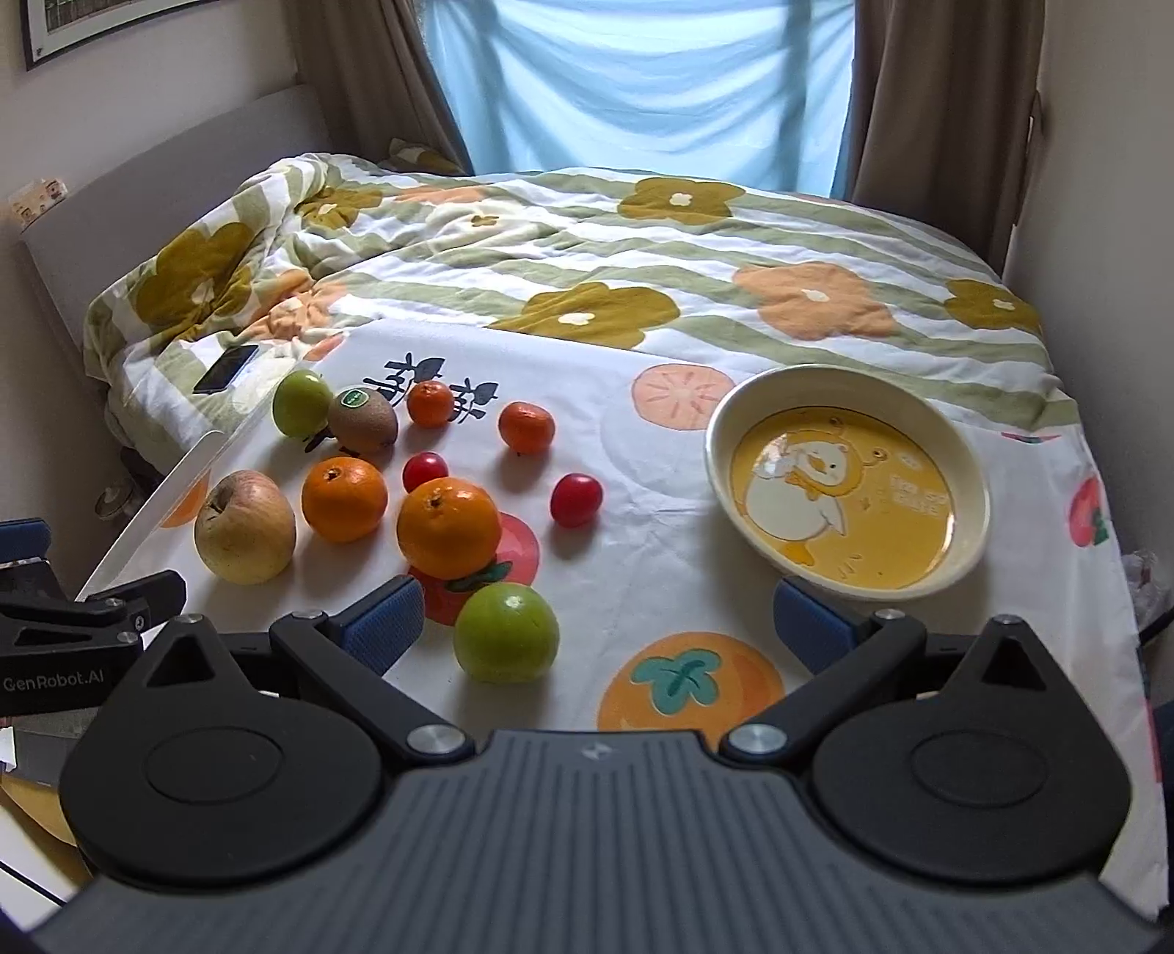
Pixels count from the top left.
Is a rightward sweep from the image centre the one that risks meeting the cream bowl at (805,385)? -> yes
For a close-range photo scan at the same distance, which of the apple at (246,528) or the cherry tomato at (577,498) would take fewer shots to cover completely? -> the cherry tomato
If the arm must approach the cherry tomato at (577,498) from the side without crossing over the apple at (246,528) in the image, should it come from the left or right? -> right
Hauling the cherry tomato at (577,498) over to the apple at (246,528), which side of the cherry tomato at (577,498) is the trailing side, right or left? -> right
